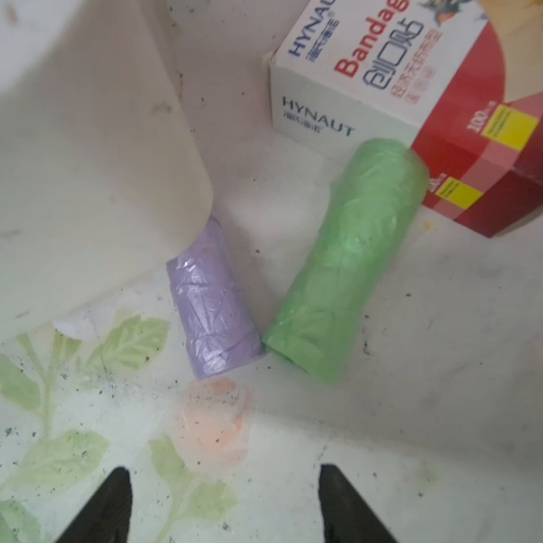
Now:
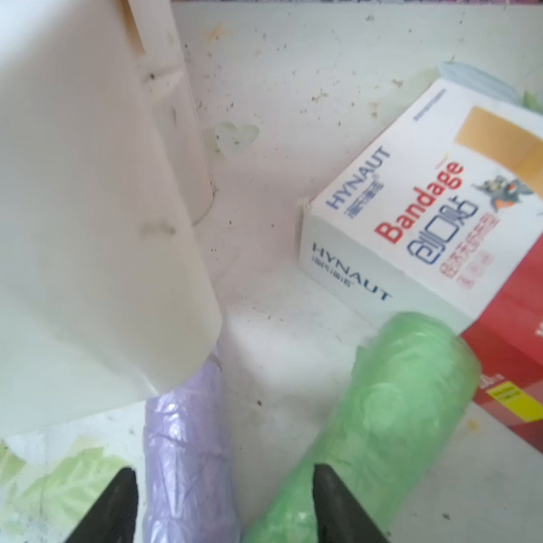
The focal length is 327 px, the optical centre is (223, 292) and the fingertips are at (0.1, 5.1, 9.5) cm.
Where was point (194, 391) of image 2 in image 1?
[204, 245]
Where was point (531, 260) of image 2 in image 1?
[467, 65]
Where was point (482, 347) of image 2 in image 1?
[427, 153]
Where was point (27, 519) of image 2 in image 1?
[97, 377]
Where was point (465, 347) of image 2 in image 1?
[414, 156]
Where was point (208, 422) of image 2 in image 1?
[220, 265]
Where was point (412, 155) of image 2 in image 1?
out of view
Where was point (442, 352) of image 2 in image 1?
[396, 164]
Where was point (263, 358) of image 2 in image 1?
[254, 215]
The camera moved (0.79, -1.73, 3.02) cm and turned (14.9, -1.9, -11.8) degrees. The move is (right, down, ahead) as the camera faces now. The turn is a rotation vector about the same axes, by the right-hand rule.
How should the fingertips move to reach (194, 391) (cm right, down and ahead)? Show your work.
Match in image 1: (204, 245)
Lens distortion: small, but non-square pixels can throw off triangulation
Depth by eye ≈ 13.2 cm
Right of the camera ≈ -1.2 cm
Down from the camera ≈ 3.7 cm
From the fingertips = (right, down, depth) - fingertips = (-1.2, 3.7, 13.2) - (0.1, 5.1, 9.5) = (-1.3, -1.4, 3.7) cm
Between the fingers? no
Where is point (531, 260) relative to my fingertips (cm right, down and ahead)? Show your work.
Match in image 1: (467, 65)
Lens distortion: small
Without the rotation = (467, 65) rotated by (-14.9, 1.9, 11.8) degrees = (485, 217)
Shift in x = 485 - 531 = -46 px
Pixels from centre = 485 - 223 = 262 px
Depth = (focal length * move right - pixels from centre * move ahead) / shift = (327 * 0.79 - 262 * 3.02) / (-46) = (258.33 - 791.24) / (-46) = -532.91 / (-46) = 11.6 cm
Right of the camera = (x - centre x) * depth / focal length = (531 - 223) * 11.6 / 327 = 10.9 cm
Down from the camera = (y - centre y) * depth / focal length = (260 - 292) * 11.6 / 327 = -1.1 cm
From the fingertips = (right, down, depth) - fingertips = (10.9, -1.1, 11.6) - (0.1, 5.1, 9.5) = (10.8, -6.2, 2.1) cm
Between the fingers? no
